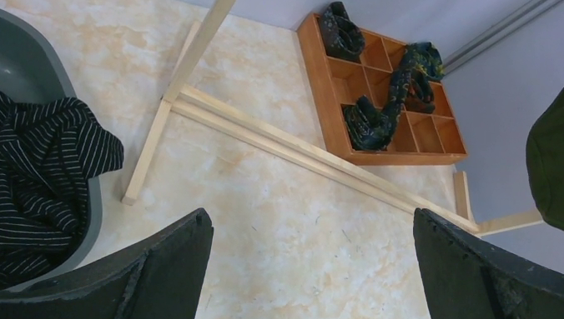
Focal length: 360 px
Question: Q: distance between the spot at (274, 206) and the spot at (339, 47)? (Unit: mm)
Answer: approx. 285 mm

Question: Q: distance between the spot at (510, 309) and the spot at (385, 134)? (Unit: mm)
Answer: approx. 508 mm

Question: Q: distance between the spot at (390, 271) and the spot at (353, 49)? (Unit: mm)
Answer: approx. 382 mm

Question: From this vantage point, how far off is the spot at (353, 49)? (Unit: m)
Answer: approx. 0.633 m

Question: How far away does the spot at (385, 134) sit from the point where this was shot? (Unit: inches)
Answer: approx. 22.1 in

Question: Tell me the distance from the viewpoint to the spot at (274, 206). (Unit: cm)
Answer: approx. 48.8 cm

